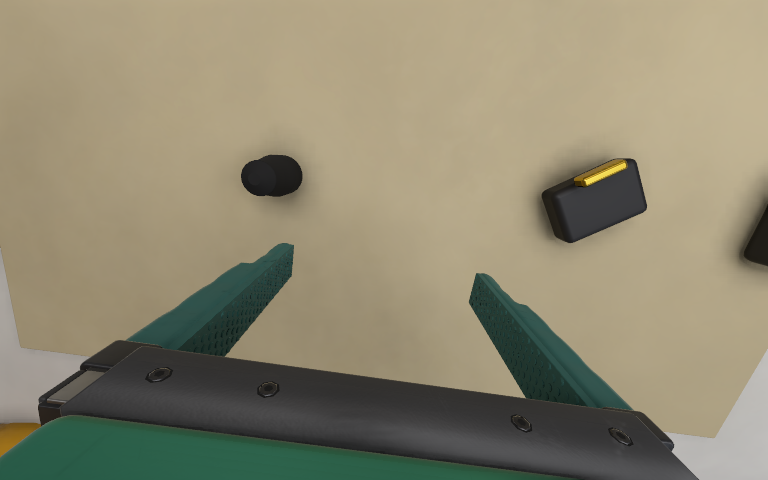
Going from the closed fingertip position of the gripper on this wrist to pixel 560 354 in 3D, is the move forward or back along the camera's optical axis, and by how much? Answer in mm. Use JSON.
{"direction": "back", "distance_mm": 89}

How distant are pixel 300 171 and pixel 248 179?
0.084 m

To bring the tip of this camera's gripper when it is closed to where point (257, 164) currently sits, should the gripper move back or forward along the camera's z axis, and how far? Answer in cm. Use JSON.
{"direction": "forward", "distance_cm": 7.7}

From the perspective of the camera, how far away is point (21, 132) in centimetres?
34.9

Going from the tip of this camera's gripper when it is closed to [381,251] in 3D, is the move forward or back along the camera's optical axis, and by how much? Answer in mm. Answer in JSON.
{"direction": "forward", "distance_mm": 183}

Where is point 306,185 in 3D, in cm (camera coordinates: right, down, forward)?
(-9.8, -6.9, 36.6)

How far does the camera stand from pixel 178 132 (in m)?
0.349

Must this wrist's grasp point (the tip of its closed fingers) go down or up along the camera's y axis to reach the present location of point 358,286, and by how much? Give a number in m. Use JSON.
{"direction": "down", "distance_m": 0.040}

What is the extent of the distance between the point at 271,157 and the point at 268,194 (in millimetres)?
46

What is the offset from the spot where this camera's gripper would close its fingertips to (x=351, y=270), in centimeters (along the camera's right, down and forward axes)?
(-4.4, 1.7, 19.0)

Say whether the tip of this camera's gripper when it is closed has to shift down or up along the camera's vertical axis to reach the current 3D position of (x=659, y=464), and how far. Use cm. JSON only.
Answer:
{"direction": "down", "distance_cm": 2.4}

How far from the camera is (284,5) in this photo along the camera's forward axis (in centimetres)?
31.5

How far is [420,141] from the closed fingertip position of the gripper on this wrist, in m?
0.210

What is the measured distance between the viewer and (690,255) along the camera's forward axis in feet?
1.285

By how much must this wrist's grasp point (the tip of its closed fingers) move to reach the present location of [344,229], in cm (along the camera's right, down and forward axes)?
(-5.2, -3.8, 17.5)

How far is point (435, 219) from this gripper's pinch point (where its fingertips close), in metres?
0.191

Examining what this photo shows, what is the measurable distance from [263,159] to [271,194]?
1.44 inches

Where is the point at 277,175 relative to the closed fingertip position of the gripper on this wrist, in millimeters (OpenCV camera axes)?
(-108, -90, 87)

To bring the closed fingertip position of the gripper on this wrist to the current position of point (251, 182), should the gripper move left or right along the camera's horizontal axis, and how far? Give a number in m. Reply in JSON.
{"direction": "left", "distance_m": 0.129}

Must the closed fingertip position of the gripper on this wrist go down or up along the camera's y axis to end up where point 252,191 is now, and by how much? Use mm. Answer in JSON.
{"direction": "up", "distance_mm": 73}
